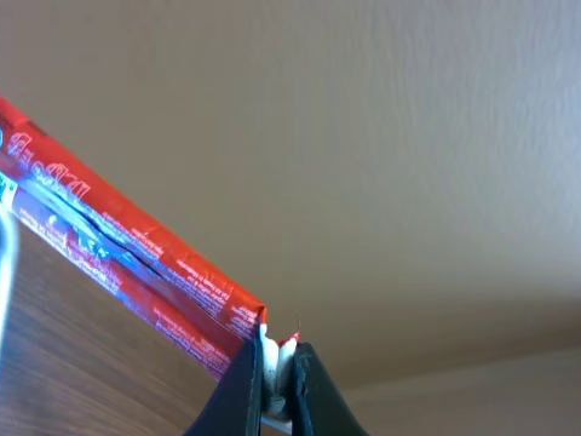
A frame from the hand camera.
**How far is the spot at [91, 377] from where the picture was taken, in centimetres?**
26.7

**From where this photo was taken, how far away is the spot at [131, 371], in centimetres?**
30.9

**Estimate how far from the lens the spot at [550, 64] is. (in centimetres)**
24.0

**Please tell me the depth of the spot at [522, 97] as seen from the camera. (in centimetres)**
25.8

